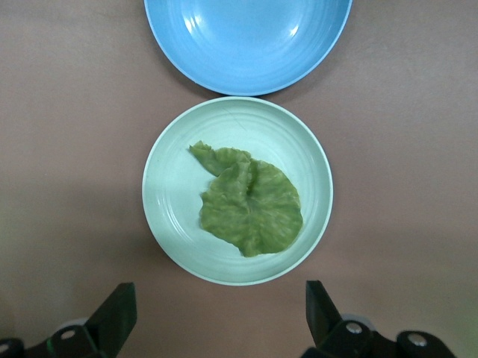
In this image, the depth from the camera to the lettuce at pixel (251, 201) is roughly 31.0 cm.
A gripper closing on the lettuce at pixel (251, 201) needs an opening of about 10.3 cm.
